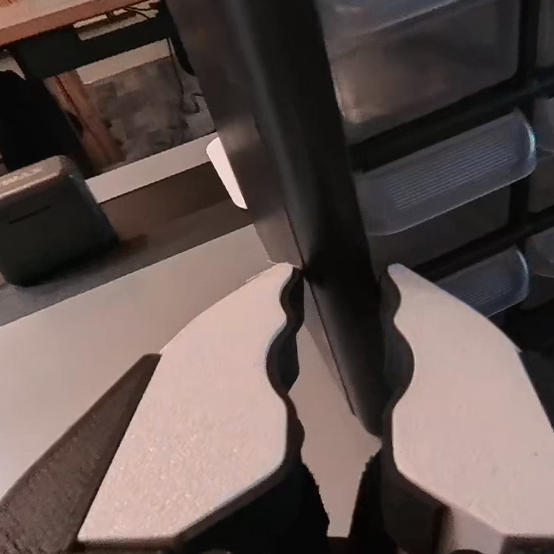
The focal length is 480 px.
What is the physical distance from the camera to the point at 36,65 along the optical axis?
1507 mm

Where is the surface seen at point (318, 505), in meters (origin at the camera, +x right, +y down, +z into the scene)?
(0.016, 0.083, 0.169)

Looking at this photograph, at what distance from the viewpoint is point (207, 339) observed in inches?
3.92

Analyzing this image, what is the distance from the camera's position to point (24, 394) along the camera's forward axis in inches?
10.60

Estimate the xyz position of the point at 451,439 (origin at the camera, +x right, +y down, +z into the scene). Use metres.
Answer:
(0.028, 0.026, 0.071)

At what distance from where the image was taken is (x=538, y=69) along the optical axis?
0.121m

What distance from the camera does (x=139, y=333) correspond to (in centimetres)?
28.2

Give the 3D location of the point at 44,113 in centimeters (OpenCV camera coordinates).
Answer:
(-74.7, -53.2, 178.6)

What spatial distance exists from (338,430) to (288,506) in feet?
0.412

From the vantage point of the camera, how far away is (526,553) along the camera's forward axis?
5.5 centimetres

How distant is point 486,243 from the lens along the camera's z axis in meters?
0.148

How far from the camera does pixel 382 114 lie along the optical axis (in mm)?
116

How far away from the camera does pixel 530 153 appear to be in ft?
0.402
